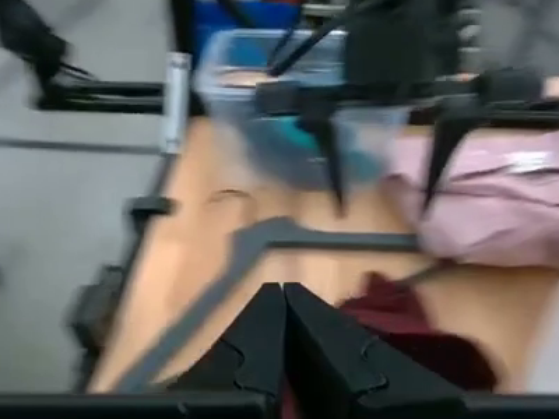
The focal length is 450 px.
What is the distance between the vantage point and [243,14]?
0.636m

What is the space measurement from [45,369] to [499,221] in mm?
1268

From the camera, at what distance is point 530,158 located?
0.583 m

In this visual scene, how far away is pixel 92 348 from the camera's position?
1.324 feet

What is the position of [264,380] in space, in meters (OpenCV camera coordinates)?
(-0.002, 0.023, 0.060)

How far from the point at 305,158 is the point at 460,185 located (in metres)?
0.179

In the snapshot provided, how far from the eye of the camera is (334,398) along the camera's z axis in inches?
2.53

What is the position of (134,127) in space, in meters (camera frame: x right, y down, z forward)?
(-0.735, -0.414, 2.238)

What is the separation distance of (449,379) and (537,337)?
16.6 cm

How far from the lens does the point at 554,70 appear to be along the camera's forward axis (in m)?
2.807

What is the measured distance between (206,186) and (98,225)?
1.254 m

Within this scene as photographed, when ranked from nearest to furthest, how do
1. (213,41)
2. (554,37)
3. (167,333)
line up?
(167,333) → (213,41) → (554,37)

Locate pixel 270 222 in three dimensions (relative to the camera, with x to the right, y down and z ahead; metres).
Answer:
(-0.012, 0.016, 0.549)

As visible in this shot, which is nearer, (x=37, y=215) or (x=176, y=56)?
(x=176, y=56)

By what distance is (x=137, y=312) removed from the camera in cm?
44.8

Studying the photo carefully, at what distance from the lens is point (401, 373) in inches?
2.46

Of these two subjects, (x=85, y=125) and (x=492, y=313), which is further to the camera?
(x=85, y=125)

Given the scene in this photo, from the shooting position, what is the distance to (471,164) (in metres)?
0.581

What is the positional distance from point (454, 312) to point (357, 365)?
1.483 feet

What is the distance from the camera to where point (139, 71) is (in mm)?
2683

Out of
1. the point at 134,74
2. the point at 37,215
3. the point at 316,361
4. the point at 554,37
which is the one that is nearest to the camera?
the point at 316,361

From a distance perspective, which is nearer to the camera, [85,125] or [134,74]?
[85,125]

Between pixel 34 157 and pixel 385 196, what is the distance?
1932mm
